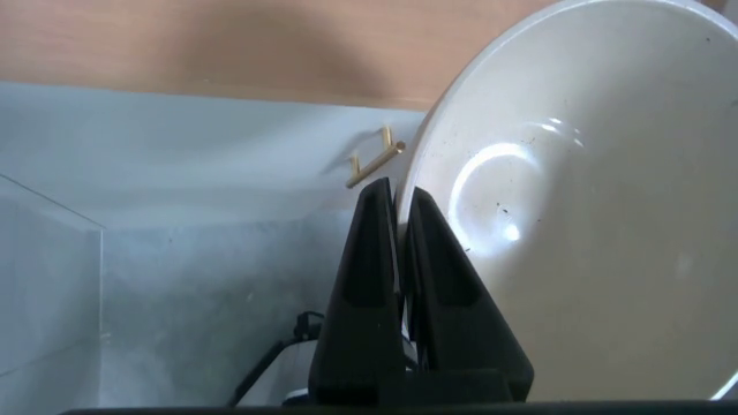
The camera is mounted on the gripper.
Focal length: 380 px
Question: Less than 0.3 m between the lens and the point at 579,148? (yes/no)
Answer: Yes.

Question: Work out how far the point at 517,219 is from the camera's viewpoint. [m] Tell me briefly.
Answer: The point at 517,219 sits 0.166 m from the camera.

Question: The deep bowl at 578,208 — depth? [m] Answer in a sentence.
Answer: The estimated depth of the deep bowl at 578,208 from the camera is 0.163 m.

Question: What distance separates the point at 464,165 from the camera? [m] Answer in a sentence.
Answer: The distance between the lens and the point at 464,165 is 0.154 m.

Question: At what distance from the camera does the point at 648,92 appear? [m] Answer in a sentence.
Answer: Along the camera's viewing axis, the point at 648,92 is 0.136 m out.

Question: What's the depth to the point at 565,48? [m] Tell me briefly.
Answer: The point at 565,48 is at a depth of 0.123 m.

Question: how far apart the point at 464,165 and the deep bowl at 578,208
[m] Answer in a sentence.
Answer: Measured in 3D, the distance from the point at 464,165 to the deep bowl at 578,208 is 0.056 m.

